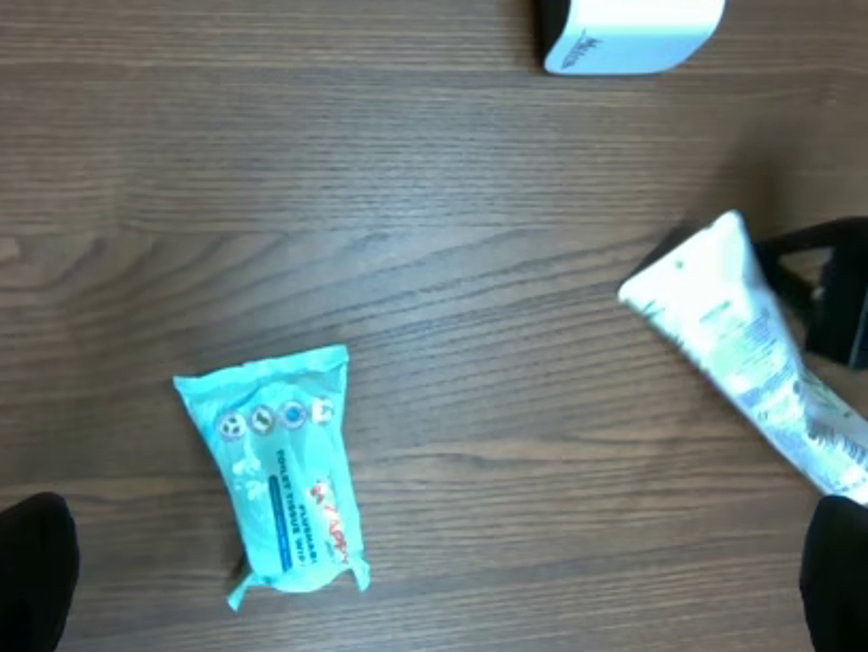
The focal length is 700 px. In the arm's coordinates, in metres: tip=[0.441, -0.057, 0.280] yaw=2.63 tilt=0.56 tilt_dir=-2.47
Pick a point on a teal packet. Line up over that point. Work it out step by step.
Teal packet: at (266, 405)
Spot straight below the gripper: (308, 383)
Gap right in the image: about -0.021 m
Gap up in the image: about -0.010 m
Image right, in the arm's axes = (cos(yaw), sin(yaw)) = (cos(2.63), sin(2.63)) = (-0.872, 0.490)
Image up, in the arm's axes = (-sin(yaw), cos(yaw)) = (-0.490, -0.872)
Move = gap right * image right + gap up * image up = -0.021 * (-0.872, 0.490) + (-0.010) * (-0.490, -0.872) = (0.023, -0.002) m
New position = tip + move = (0.441, -0.057) + (0.023, -0.002) = (0.464, -0.059) m
Length of the move = sqrt(0.023^2 + (-0.002)^2) = 0.023 m
Lined up to begin with (within 0.02 m)? 0.023 >= 0.02, so no
